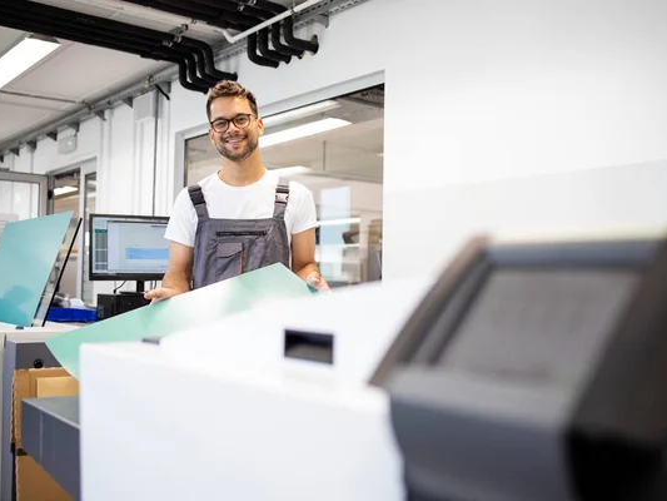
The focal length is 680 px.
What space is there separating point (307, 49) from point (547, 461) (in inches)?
129

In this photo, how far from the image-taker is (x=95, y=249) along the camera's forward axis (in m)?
3.26

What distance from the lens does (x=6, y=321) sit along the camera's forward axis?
206cm

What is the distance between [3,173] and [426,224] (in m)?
4.31

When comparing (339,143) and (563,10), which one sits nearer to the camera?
(563,10)

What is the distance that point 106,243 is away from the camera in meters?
3.28

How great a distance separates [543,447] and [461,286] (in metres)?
0.10

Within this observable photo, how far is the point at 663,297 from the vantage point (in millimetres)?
256

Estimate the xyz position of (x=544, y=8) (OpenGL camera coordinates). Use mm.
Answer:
(745, 853, -2384)

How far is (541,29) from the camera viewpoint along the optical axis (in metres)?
2.40

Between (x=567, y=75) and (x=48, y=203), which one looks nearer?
(x=567, y=75)

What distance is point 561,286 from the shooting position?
29 cm

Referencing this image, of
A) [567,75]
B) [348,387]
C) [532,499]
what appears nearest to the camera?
[532,499]

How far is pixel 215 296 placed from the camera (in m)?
0.91

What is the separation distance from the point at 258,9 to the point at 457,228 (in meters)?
1.55

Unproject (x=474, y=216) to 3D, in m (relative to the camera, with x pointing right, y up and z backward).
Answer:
(0.54, 0.13, -2.56)

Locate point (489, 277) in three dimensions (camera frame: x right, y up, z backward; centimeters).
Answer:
(7, -1, -31)

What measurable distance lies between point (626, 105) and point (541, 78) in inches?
13.5

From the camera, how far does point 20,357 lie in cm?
172

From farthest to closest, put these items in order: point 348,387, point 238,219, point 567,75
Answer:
point 567,75 → point 238,219 → point 348,387

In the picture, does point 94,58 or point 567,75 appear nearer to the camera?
point 567,75

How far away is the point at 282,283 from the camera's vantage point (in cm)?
94

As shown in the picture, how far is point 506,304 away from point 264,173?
1660 mm
